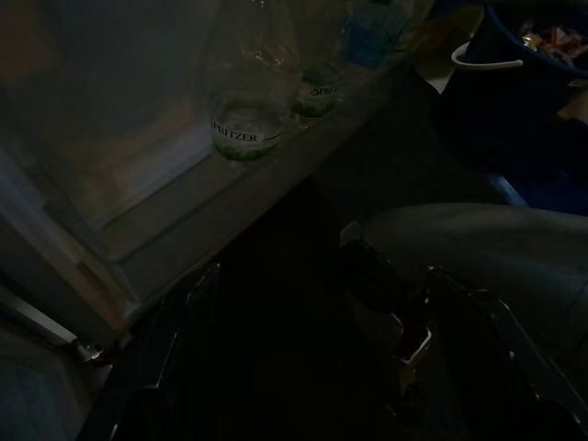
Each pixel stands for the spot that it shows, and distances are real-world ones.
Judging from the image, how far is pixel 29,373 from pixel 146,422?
53.3 cm
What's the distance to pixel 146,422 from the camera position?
6.8 cm
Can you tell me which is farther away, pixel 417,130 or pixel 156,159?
pixel 417,130
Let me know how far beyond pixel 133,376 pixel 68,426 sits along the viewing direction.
42.0 cm
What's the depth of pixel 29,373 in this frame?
47.2 cm
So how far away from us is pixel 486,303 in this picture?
8.5 cm
